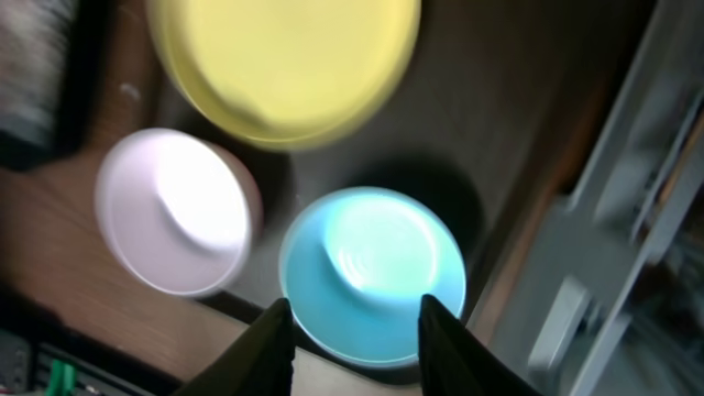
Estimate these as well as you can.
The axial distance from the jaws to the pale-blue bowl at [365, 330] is 12.3 cm.
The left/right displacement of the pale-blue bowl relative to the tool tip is 1.2 cm right.
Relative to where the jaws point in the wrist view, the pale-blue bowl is 12.4 cm down.
